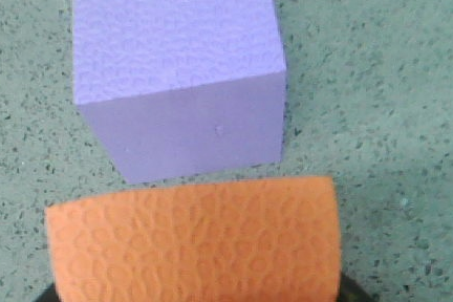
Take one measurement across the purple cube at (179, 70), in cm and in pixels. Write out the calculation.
Real span ~ 6.0 cm
Edge pixels: (73, 70), (285, 70)
Span in the image = 285 - 73 = 212 px
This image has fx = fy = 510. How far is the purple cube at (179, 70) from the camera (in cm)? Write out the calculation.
Depth = focal length * real span / span in the image = 510 * 6.0 / 212 = 14.4 cm
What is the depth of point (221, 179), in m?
0.19
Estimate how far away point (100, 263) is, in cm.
9.6
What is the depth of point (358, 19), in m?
0.21
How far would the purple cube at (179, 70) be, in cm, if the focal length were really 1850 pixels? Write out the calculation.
Depth = focal length * real span / span in the image = 1850 * 6.0 / 212 = 52.4 cm
